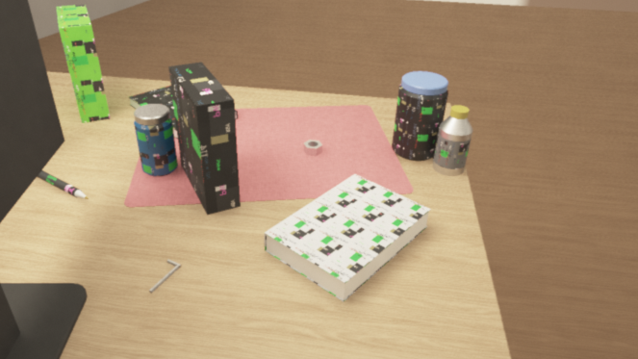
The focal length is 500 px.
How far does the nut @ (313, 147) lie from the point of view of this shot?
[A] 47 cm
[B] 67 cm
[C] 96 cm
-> [C] 96 cm
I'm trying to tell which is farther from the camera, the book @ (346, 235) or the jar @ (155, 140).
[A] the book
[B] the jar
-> [B] the jar
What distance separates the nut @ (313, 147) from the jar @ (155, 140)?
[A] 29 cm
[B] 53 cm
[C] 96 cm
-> [A] 29 cm
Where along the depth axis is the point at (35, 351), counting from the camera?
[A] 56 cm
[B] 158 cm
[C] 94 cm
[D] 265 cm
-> [A] 56 cm
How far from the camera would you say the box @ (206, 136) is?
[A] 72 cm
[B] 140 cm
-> [A] 72 cm
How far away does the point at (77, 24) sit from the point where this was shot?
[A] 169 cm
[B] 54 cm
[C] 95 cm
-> [C] 95 cm
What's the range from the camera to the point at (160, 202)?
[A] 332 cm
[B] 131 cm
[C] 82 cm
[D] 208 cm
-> [C] 82 cm
